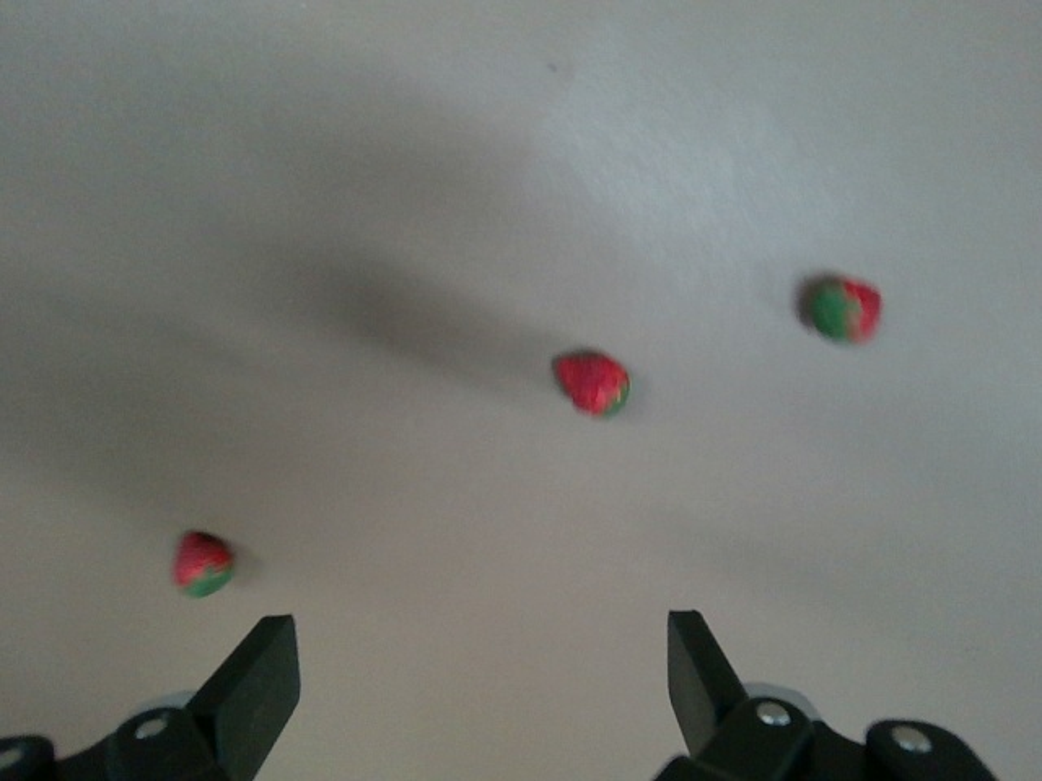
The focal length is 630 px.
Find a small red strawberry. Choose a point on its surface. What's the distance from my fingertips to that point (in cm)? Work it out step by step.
Where the fingertips would meet: pixel (483, 622), depth: about 16.4 cm
Small red strawberry: pixel (204, 565), depth: about 35.4 cm
Ahead = object depth - fingertip depth = 35.4 - 16.4 = 19.0 cm
Right of the fingertips: about -17.1 cm
Down from the fingertips: about 3.8 cm
Straight-line distance = sqrt(ahead^2 + right^2 + down^2) = sqrt(19.0^2 + (-17.1)^2 + 3.8^2) = 25.8 cm
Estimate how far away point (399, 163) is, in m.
0.299
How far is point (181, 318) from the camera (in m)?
0.328
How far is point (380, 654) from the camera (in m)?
0.403
